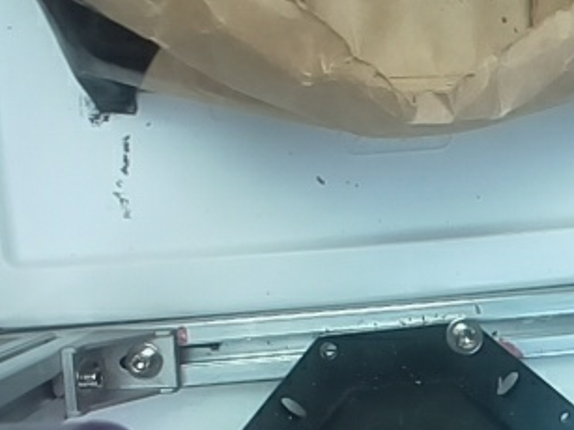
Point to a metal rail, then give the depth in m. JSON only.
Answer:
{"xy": [135, 361], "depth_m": 0.271}

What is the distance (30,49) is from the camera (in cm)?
28.5

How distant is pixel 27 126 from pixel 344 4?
0.491 ft

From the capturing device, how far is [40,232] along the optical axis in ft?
0.934

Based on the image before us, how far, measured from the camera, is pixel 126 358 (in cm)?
27.1

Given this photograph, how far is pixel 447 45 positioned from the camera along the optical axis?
253mm

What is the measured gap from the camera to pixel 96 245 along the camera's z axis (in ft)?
0.922

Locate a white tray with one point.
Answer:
[359,210]

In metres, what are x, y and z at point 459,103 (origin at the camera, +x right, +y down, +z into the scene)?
(0.043, -0.028, 0.152)

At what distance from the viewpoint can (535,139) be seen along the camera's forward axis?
259 mm

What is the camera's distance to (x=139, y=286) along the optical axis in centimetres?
27.7

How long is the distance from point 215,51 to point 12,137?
16.9 cm

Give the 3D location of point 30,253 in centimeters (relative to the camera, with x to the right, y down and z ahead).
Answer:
(-11.4, 1.7, 28.5)

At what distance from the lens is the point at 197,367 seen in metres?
0.275
